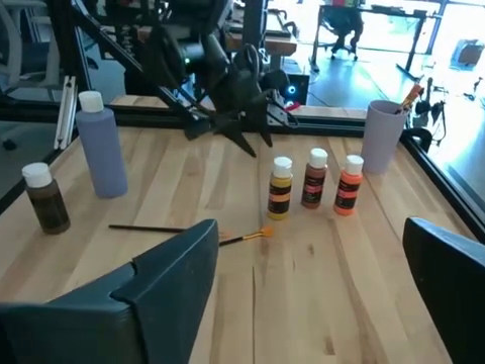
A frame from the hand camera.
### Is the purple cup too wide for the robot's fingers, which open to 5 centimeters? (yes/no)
yes

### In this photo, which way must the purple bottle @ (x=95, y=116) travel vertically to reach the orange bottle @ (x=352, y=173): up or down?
down

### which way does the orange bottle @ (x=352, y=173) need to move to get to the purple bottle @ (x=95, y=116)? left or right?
left

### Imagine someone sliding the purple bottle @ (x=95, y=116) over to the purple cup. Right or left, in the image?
right

